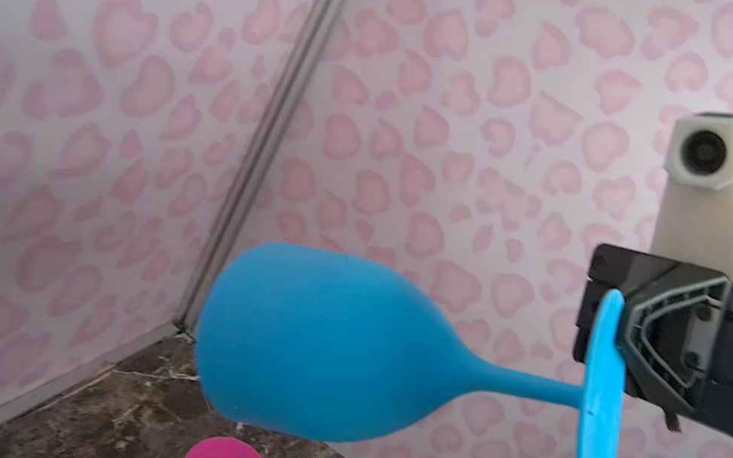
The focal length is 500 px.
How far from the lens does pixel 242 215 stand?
916 millimetres

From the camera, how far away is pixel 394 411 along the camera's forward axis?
20.3 centimetres

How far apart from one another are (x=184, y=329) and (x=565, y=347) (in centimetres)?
65.9

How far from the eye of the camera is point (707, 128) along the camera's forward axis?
0.730 ft

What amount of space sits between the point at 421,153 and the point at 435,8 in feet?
0.68

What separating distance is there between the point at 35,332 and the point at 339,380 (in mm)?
625

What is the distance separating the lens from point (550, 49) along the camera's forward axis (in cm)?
71.1

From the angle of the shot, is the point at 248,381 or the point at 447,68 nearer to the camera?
the point at 248,381

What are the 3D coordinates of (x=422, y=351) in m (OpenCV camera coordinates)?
(0.023, 0.046, 0.201)

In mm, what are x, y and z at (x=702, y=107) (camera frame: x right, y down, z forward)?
(484, -165, 648)

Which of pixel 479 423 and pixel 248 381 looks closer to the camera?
pixel 248 381

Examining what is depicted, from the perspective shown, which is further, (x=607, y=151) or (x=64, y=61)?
(x=607, y=151)

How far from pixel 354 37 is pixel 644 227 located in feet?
1.73

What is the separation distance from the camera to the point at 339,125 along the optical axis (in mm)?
844

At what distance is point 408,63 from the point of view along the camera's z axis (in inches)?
31.00

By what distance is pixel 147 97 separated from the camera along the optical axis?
0.64 metres

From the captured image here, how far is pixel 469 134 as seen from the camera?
775 mm
